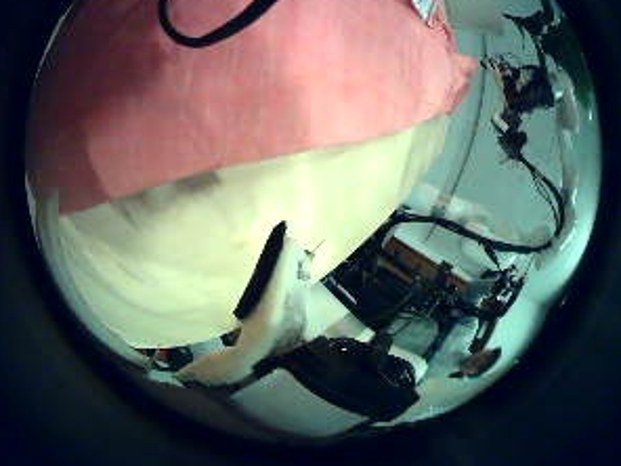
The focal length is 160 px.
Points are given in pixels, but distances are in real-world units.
(1) I'm wondering how far point 378,154 is from point 405,248. A rough figure will do. Use a full sentence.
Solution: A string stretched from point 405,248 to point 378,154 would measure 172 centimeters.
(2) Estimate the distance that separates point 189,278 and point 215,187. A rough figure will do. Tell me briefly.
Solution: The distance separating point 189,278 and point 215,187 is roughly 9 centimeters.
(3) Compute the depth of point 405,248 in camera coordinates. A rough figure will do. Tell me briefly.
Solution: The range from the camera to point 405,248 is 161 centimeters.
(4) what is distance of point 351,145 to the camera
A rough figure will do. Use a full sentence.
Solution: In this image, the depth of point 351,145 is roughly 13 centimeters.
(5) What's the depth of point 189,278 in this frame? A rough figure will do. Tell me briefly.
Solution: Judging by eye, point 189,278 is 12 centimeters from the camera.
(6) How far is point 378,154 beyond point 215,187 as seen from the camera? A rough figure will do. Use a full sentence.
Solution: The depth gap between point 215,187 and the farther point 378,154 is 9 centimeters.
(7) between point 196,202 and point 246,208 which is further from camera
Use a full sentence.
Solution: Of the two, point 196,202 and point 246,208, the farther is point 246,208.
